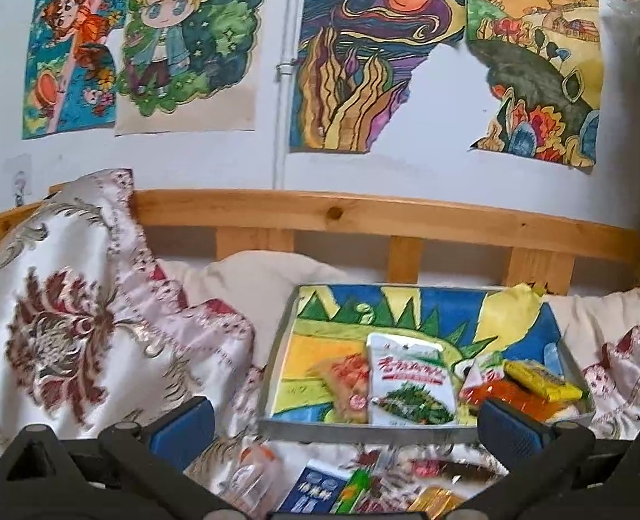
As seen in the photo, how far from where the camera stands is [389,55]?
585 mm

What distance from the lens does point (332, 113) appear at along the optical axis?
615 millimetres

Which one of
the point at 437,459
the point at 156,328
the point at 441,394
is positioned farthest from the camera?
the point at 156,328

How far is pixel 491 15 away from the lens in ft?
1.795

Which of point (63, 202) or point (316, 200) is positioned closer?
point (63, 202)

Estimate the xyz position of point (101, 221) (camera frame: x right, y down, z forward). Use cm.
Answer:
(-26.6, -5.2, 45.4)

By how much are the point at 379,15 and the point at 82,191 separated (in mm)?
504

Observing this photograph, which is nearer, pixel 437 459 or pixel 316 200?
pixel 437 459

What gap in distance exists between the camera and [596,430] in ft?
1.126

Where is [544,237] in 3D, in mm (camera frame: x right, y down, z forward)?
(342, -41, 568)

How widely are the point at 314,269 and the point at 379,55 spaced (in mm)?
347

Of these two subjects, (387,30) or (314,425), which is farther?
(387,30)

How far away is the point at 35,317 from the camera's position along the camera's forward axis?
1.080 ft

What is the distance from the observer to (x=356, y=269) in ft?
2.035

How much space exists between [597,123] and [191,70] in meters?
0.691

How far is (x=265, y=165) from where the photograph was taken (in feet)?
2.113

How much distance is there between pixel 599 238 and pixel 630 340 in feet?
0.651

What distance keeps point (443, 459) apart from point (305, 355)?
8.56 inches

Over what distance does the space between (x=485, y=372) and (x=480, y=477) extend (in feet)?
0.450

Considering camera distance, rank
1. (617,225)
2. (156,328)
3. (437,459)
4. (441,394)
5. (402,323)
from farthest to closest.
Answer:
(617,225), (402,323), (156,328), (441,394), (437,459)

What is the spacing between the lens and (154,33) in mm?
592

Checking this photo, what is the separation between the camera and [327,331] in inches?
21.24

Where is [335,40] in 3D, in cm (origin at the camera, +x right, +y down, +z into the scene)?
(1.9, -34.5, 58.4)
